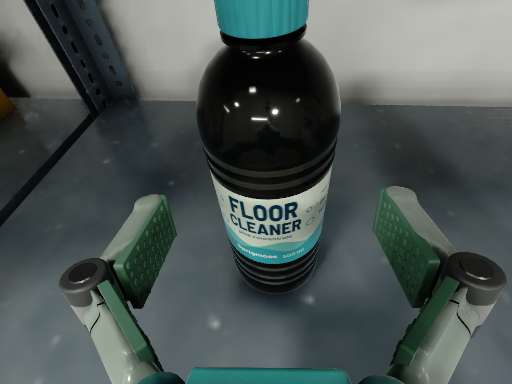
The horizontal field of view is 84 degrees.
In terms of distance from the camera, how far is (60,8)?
0.34m

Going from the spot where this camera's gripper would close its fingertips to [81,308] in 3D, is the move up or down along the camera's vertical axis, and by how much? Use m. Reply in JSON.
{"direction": "down", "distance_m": 0.028}

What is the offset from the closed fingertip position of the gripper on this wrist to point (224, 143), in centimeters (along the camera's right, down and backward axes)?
(-2.0, -2.9, 2.2)

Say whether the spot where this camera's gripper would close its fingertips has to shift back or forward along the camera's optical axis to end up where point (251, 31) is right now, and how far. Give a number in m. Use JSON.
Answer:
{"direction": "back", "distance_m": 0.042}

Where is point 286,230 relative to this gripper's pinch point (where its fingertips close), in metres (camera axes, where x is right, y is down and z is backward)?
(0.009, 0.011, -0.016)

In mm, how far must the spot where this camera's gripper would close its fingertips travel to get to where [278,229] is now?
18

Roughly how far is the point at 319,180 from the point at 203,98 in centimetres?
6.4

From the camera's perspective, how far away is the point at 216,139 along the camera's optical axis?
0.379 feet

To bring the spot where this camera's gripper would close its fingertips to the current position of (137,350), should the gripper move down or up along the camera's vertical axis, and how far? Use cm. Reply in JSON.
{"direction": "down", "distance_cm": 3.0}

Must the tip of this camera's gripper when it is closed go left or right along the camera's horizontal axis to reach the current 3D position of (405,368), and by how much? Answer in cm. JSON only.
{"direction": "right", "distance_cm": 2.9}

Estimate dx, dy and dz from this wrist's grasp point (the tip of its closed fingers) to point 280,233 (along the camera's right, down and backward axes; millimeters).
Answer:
(6, 13, -17)

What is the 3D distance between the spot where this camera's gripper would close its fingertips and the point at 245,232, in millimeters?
30

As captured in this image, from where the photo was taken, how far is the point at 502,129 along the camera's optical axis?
323 millimetres

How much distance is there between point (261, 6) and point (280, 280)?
161mm

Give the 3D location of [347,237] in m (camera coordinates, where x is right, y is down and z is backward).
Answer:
(0.079, 0.039, -0.247)

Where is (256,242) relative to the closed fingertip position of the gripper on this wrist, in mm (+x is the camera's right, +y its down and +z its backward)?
(-7, 19, -26)

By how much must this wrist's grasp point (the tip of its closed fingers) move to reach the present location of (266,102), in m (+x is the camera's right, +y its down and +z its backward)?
(-0.004, -0.041, 0.034)

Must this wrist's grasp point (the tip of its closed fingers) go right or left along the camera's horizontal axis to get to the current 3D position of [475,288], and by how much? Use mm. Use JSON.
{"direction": "right", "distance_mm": 54}

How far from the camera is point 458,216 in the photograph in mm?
253

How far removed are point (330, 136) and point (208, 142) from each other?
0.05 meters
